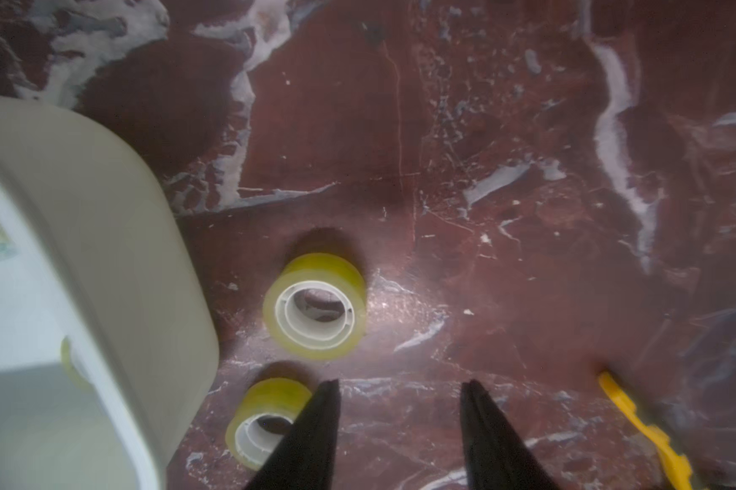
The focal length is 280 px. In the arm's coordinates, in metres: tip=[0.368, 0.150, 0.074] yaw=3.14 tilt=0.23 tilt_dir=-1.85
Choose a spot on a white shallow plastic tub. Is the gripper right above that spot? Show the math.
White shallow plastic tub: pixel (99, 283)
Going straight down, the gripper lands at: (393, 305)
Gap right in the picture: about -0.087 m
Gap up in the picture: about 0.039 m
Picture right, in the arm's axes = (cos(yaw), sin(yaw)) = (cos(3.14), sin(3.14)) = (-1.000, 0.002)
Picture up, in the arm's axes = (-sin(yaw), cos(yaw)) = (-0.002, -1.000)
Move = gap right * picture right + gap up * picture up = -0.087 * (-1.000, 0.002) + 0.039 * (-0.002, -1.000) = (0.087, -0.039) m
New position = tip + move = (0.368, 0.150) + (0.087, -0.039) = (0.455, 0.111) m
Distance to move = sqrt(0.087^2 + (-0.039)^2) = 0.095 m
Lined up (within 0.02 m)? 0.095 >= 0.02, so no
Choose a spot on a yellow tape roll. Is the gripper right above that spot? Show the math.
Yellow tape roll: pixel (313, 339)
Going straight down, the gripper lands at: (393, 305)
Gap right in the picture: about -0.040 m
Gap up in the picture: about -0.009 m
Picture right, in the arm's axes = (cos(yaw), sin(yaw)) = (cos(3.14), sin(3.14)) = (-1.000, 0.002)
Picture up, in the arm's axes = (-sin(yaw), cos(yaw)) = (-0.002, -1.000)
Move = gap right * picture right + gap up * picture up = -0.040 * (-1.000, 0.002) + (-0.009) * (-0.002, -1.000) = (0.040, 0.009) m
New position = tip + move = (0.368, 0.150) + (0.040, 0.009) = (0.408, 0.159) m
Distance to move = sqrt(0.040^2 + 0.009^2) = 0.041 m
Lined up (within 0.02 m)? 0.041 >= 0.02, so no
